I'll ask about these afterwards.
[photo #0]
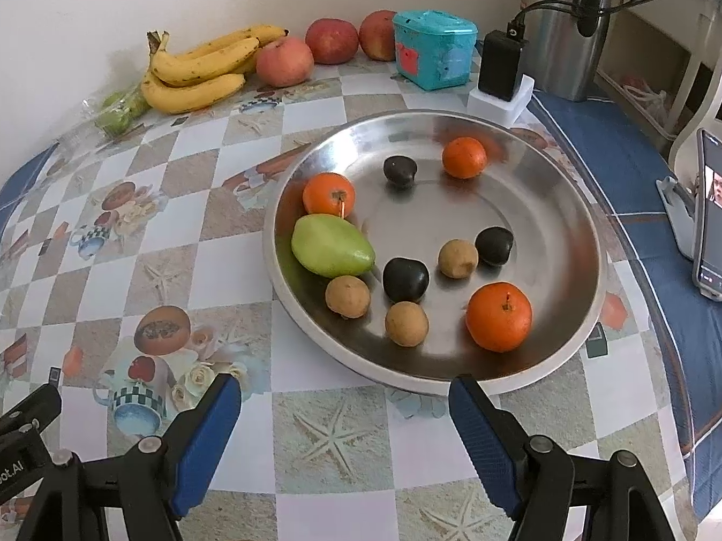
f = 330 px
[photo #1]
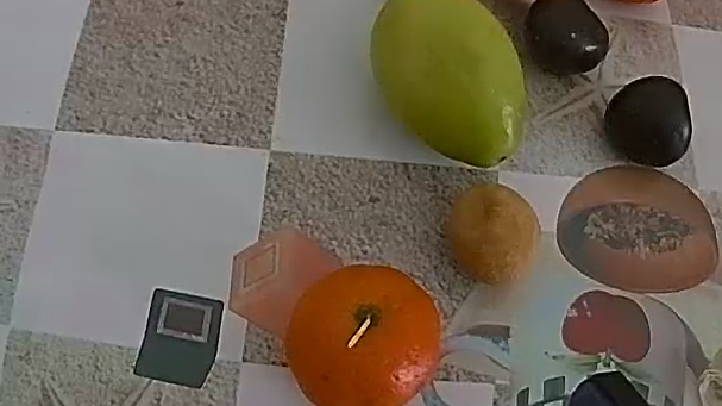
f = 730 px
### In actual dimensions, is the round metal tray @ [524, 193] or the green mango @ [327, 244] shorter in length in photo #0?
green mango

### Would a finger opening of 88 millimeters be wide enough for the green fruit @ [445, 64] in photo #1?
Yes.

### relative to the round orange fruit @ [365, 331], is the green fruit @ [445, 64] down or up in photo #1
up

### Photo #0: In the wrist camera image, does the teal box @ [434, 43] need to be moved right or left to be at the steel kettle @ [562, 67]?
right

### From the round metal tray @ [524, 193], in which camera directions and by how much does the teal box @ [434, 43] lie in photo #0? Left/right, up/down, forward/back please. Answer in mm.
left by 51, up by 178, forward by 31

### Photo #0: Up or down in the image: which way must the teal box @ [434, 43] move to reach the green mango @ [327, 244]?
down

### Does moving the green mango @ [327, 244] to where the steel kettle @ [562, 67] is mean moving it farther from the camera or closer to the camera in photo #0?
farther

